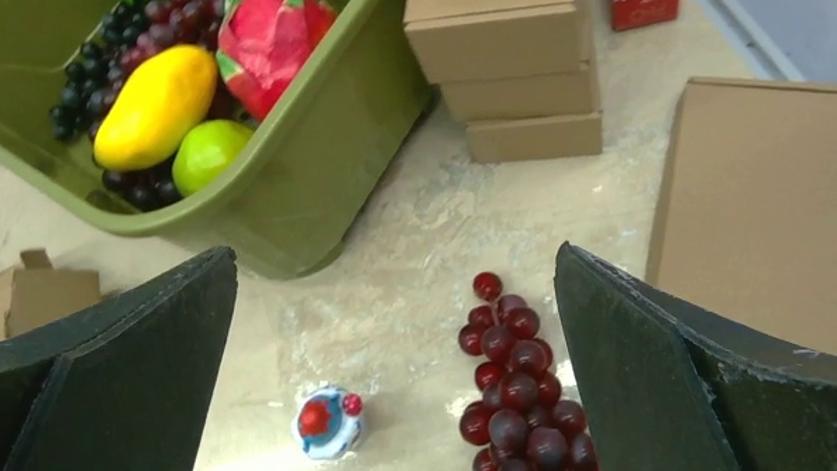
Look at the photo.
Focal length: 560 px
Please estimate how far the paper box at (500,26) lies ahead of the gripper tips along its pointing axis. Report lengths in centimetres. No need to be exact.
17 centimetres.
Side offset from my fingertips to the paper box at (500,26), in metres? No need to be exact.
0.06 metres right.
